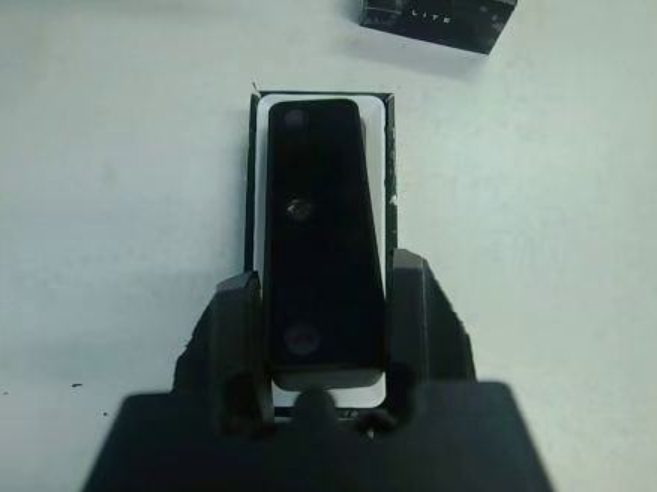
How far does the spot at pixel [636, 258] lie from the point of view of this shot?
0.165 metres

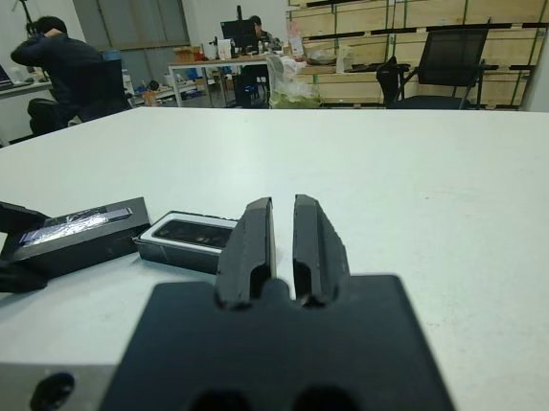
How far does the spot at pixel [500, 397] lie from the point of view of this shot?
0.125 metres

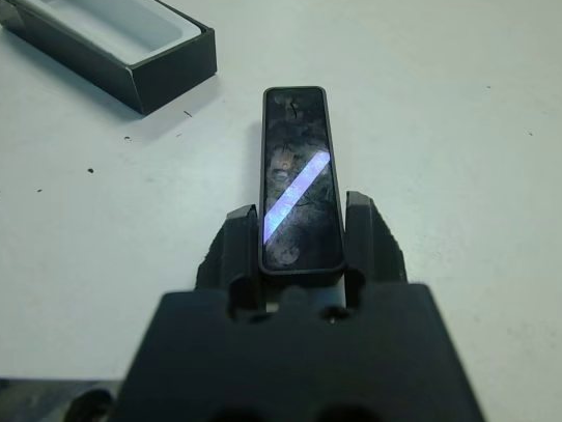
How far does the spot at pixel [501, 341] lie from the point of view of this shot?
0.117 metres

